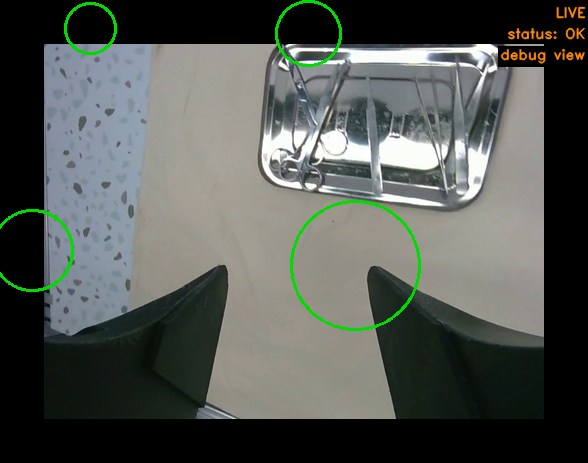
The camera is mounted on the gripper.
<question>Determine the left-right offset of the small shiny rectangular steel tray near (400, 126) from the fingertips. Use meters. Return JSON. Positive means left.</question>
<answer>{"left_m": -0.105}</answer>
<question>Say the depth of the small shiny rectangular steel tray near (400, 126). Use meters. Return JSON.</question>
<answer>{"answer_m": 0.320}</answer>
